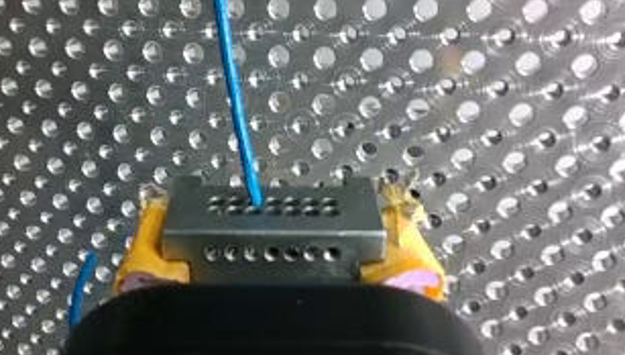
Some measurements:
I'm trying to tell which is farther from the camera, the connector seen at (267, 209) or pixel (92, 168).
pixel (92, 168)
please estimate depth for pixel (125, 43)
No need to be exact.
28 centimetres
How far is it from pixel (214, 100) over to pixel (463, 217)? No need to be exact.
12 centimetres
